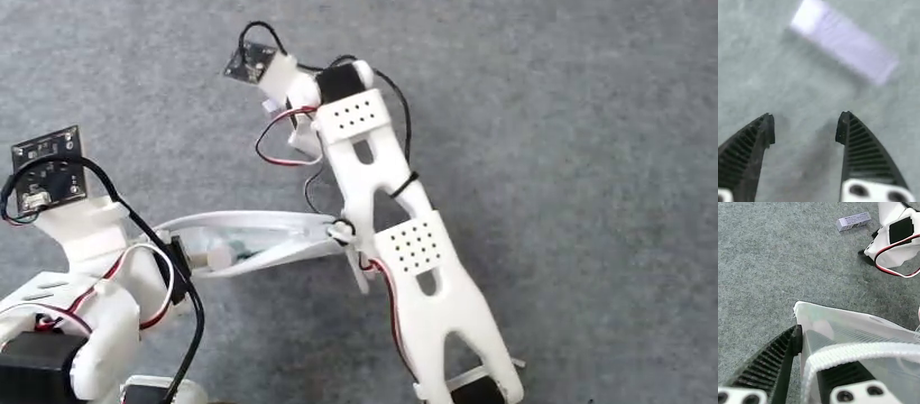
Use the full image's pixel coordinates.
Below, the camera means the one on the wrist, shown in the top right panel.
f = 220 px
Question: What's the depth to the lavender box at (844, 38)?
(A) 3 centimeters (B) 12 centimeters (C) 6 centimeters
Answer: B

Question: Could you tell me the width of the lavender box at (844, 38)?
(A) 2 centimeters (B) 6 centimeters (C) 4 centimeters
Answer: A

Question: Determine the length of the lavender box at (844, 38).
(A) 13 centimeters (B) 7 centimeters
Answer: B

